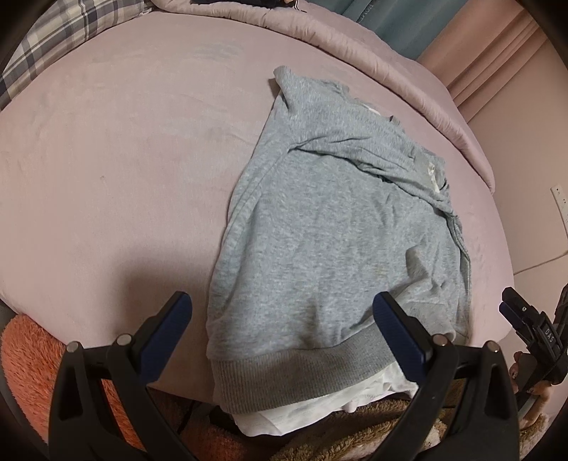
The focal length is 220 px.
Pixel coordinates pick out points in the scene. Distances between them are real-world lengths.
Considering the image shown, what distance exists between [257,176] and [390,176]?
191 millimetres

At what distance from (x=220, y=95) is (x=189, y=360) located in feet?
0.937

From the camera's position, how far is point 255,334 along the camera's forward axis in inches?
4.97

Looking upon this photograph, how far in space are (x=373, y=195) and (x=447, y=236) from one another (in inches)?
7.04

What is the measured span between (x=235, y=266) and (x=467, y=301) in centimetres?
36.4

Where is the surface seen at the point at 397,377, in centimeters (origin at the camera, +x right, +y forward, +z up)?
(10.5, 15.1, -13.5)

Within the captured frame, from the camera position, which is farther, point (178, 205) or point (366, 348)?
point (178, 205)

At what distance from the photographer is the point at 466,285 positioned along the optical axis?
10.41 inches

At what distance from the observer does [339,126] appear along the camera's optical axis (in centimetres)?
23.9

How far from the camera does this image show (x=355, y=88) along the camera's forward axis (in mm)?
407

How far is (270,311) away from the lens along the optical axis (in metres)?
0.143

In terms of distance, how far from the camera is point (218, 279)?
14.1cm

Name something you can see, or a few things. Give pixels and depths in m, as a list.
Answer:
- grey sweatshirt [330, 234]: 0.196 m
- pink bed [117, 149]: 0.153 m

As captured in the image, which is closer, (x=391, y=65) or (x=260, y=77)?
(x=260, y=77)

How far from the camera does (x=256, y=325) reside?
0.430ft

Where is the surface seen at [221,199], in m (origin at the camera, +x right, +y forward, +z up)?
(-0.053, 0.175, 0.027)

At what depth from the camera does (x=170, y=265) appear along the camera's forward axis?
14.0cm

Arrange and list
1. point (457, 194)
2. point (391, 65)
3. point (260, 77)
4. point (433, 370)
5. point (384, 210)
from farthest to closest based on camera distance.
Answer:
point (391, 65)
point (457, 194)
point (260, 77)
point (384, 210)
point (433, 370)
